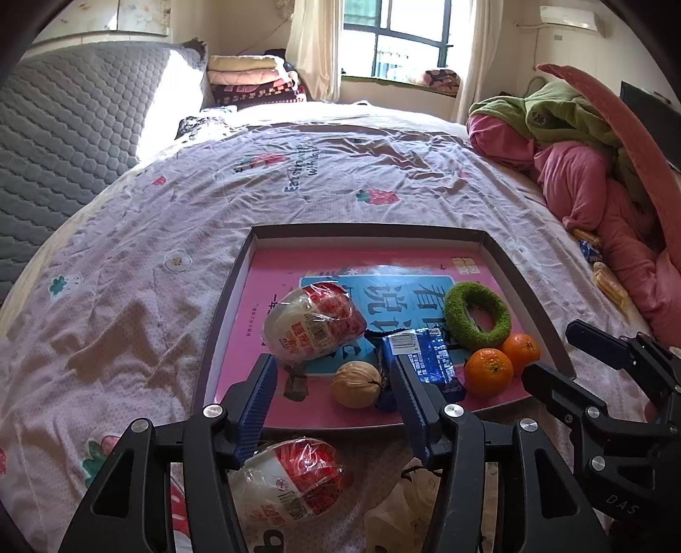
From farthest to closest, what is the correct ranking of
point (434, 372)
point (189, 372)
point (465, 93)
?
point (465, 93)
point (189, 372)
point (434, 372)

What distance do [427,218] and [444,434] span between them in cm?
36.8

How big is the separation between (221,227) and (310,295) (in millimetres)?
220

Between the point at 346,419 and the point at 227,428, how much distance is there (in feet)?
0.385

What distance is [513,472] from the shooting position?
4.9 centimetres

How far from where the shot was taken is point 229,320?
220 mm

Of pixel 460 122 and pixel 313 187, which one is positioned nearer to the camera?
pixel 313 187

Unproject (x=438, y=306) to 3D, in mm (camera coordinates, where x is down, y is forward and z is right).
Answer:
(15, 247, 101)

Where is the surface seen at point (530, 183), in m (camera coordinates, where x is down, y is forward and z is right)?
(-0.341, 0.611, 0.610)

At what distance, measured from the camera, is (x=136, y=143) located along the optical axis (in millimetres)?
627

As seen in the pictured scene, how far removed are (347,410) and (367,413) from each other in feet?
0.048

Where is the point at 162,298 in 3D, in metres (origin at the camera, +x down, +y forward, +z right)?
(0.007, 0.237, -0.187)

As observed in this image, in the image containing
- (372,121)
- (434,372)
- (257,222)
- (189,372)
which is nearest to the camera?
(434,372)

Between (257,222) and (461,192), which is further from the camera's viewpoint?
(461,192)

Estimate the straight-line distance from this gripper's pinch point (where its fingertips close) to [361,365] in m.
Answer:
0.047

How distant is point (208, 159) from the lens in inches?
20.16

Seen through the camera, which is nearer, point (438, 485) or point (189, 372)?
point (438, 485)

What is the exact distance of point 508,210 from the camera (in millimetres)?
433

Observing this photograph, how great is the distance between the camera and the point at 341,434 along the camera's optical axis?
138mm

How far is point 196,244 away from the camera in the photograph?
29.9 cm

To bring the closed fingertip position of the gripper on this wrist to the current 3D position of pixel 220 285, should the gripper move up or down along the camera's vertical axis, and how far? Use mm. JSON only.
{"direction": "up", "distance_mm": 41}

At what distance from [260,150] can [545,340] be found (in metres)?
0.658

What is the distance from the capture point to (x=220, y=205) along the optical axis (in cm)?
37.0

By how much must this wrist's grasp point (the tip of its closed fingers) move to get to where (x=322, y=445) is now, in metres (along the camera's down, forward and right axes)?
(0.049, -0.004, -0.007)

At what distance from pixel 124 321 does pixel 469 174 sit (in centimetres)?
69.9

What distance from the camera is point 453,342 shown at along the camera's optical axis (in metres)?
0.216

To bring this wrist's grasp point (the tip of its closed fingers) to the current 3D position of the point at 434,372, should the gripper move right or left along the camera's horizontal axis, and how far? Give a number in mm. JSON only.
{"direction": "right", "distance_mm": 68}
